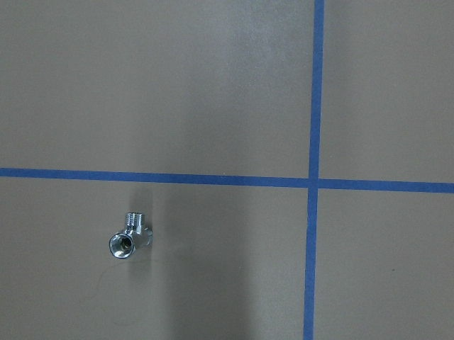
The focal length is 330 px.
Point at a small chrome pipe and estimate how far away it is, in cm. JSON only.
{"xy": [136, 236], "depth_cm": 31.9}
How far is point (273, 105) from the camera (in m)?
0.351
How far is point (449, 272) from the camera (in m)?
0.330
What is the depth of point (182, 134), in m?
0.360
